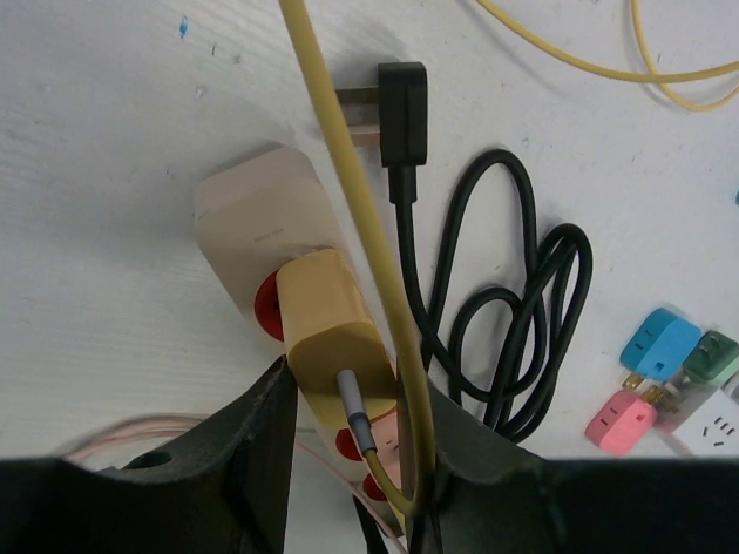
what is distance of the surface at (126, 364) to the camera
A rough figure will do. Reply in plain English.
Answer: As far as I can tell, the surface at (126, 364) is 19 cm from the camera.
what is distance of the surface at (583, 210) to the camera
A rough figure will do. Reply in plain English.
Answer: As far as I can tell, the surface at (583, 210) is 27 cm from the camera.
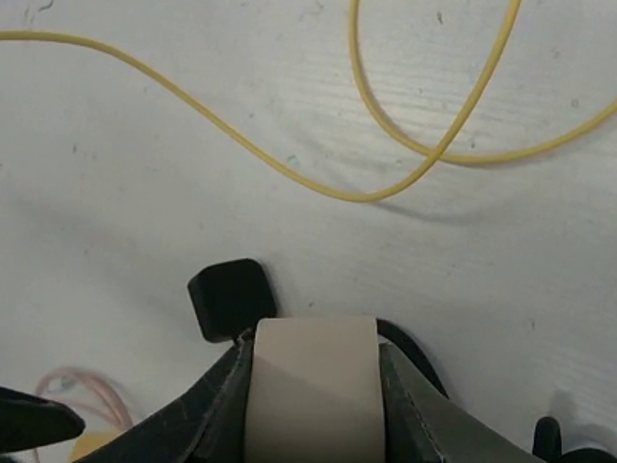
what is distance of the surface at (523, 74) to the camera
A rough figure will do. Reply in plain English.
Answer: As far as I can tell, the surface at (523, 74) is 24 cm from the camera.
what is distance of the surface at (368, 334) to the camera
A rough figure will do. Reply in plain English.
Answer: As far as I can tell, the surface at (368, 334) is 14 cm from the camera.
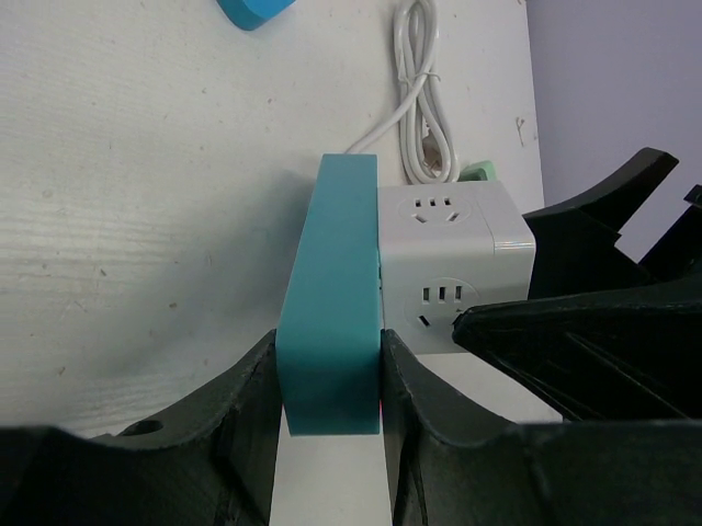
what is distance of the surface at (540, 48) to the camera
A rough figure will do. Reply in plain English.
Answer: As far as I can tell, the surface at (540, 48) is 75 cm from the camera.
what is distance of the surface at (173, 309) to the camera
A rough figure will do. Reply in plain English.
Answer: As far as I can tell, the surface at (173, 309) is 19 cm from the camera.
